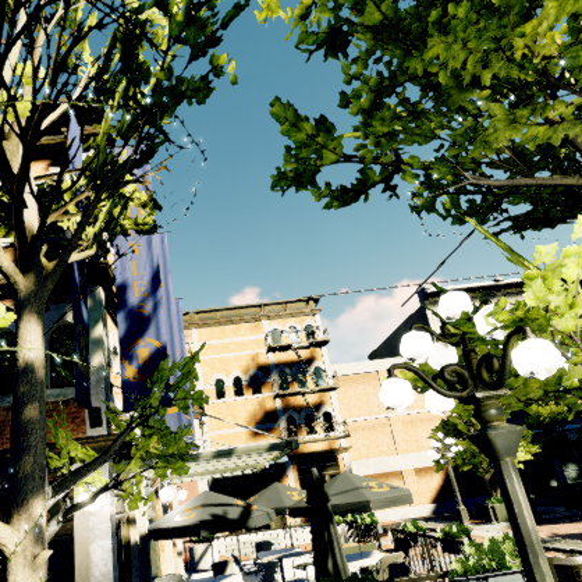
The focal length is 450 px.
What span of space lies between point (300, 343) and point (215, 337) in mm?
4772

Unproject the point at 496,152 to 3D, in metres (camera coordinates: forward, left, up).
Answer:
(4.61, -1.83, 1.21)

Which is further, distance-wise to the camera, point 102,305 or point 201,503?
point 201,503

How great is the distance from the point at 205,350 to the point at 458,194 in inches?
774

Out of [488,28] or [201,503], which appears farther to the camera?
[201,503]

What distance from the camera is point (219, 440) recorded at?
72.3ft

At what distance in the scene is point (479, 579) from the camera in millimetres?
5779

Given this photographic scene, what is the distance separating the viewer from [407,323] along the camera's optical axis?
3579 cm

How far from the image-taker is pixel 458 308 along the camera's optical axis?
3.59 meters

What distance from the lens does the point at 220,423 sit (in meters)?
22.4

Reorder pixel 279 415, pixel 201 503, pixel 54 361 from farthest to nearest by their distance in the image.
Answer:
pixel 279 415
pixel 201 503
pixel 54 361

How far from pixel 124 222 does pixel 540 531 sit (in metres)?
17.2

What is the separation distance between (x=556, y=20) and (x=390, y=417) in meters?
24.8

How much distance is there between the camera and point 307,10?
6837 millimetres

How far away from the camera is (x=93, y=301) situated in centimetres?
697

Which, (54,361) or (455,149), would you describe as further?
(54,361)

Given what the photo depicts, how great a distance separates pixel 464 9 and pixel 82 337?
18.1 ft

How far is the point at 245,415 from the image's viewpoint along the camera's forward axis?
22.8 metres

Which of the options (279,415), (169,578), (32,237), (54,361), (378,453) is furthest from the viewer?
(378,453)

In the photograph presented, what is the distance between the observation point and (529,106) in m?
4.00

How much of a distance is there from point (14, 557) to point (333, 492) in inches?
279

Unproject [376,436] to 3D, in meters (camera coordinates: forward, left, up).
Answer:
(25.88, -4.82, -8.62)

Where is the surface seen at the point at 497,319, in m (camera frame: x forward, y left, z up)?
(3.06, -1.29, -0.22)
